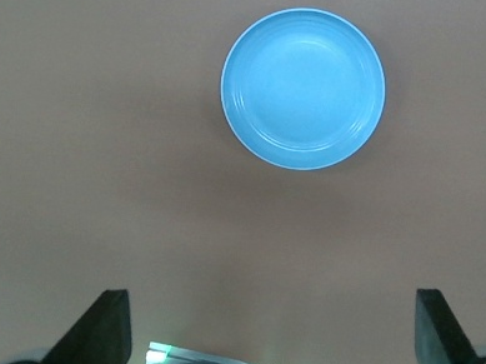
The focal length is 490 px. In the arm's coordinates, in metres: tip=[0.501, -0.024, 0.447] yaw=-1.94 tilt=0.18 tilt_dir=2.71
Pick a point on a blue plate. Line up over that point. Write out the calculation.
Blue plate: at (302, 80)
Spot straight below the gripper: (300, 72)
Error right in the image ≈ 0.003 m
Error up in the image ≈ -0.011 m
Image right, in the arm's axes = (cos(yaw), sin(yaw)) = (cos(-1.94), sin(-1.94)) = (-0.361, -0.933)
Image up, in the arm's axes = (-sin(yaw), cos(yaw)) = (0.933, -0.361)
Move = error right × image right + error up × image up = 0.003 × (-0.361, -0.933) + (-0.011) × (0.933, -0.361) = (-0.011, 0.001) m
Target = tip + move = (0.501, -0.024) + (-0.011, 0.001) = (0.490, -0.023) m
Length of the move = √((-0.011)² + 0.001²) = 0.011 m
Lined up before moving (within 0.02 m)? 0.011 < 0.02, so yes
